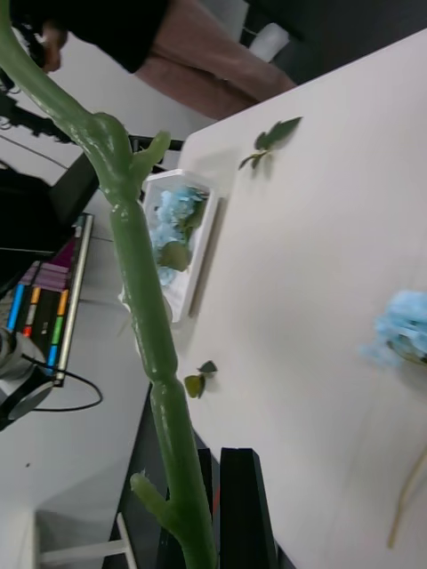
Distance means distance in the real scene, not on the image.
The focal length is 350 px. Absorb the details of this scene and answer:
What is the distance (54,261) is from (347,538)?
2.098 m

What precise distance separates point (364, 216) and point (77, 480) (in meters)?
3.058

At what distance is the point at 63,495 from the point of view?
2708 mm

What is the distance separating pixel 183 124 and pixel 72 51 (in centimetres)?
83.9

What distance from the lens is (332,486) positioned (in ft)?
1.446

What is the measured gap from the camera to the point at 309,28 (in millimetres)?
1941

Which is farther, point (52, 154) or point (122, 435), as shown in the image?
point (122, 435)

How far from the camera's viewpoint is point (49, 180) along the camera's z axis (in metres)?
2.278

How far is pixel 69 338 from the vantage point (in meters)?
2.031

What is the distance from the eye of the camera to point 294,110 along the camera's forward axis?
65.8cm

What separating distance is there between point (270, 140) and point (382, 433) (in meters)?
0.553

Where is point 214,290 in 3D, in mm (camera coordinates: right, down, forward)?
(13, 10, 792)

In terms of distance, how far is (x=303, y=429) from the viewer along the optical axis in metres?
0.497

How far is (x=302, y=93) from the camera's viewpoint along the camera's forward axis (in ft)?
2.130

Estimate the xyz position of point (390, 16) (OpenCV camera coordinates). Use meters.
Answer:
(0.759, -1.131, 1.452)

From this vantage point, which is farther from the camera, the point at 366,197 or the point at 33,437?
the point at 33,437

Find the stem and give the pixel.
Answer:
(147, 311)

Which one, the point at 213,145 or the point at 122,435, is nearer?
the point at 213,145
